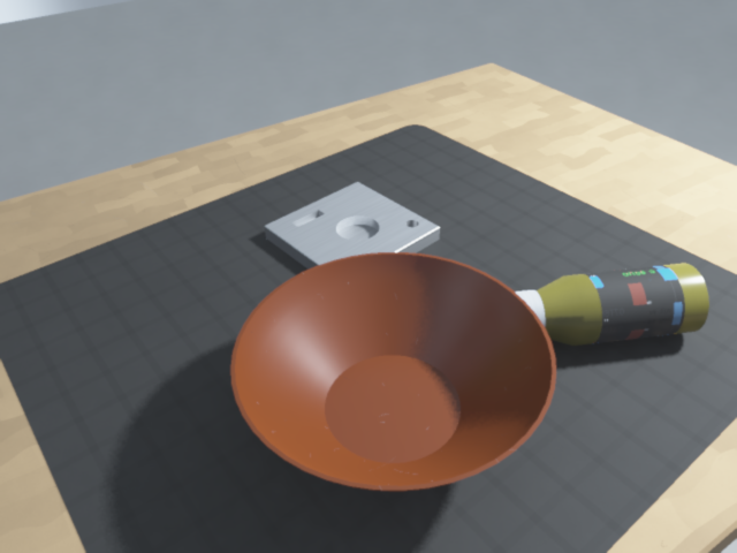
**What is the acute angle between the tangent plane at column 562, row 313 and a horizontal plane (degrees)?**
54

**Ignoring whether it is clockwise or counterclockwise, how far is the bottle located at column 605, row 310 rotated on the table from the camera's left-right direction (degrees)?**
7

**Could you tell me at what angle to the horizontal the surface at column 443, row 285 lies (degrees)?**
51

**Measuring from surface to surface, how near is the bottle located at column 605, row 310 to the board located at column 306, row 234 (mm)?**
96

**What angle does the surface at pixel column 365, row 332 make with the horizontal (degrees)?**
43

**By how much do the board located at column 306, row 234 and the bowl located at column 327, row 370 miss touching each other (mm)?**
43

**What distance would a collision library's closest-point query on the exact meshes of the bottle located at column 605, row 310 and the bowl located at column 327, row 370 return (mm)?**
15

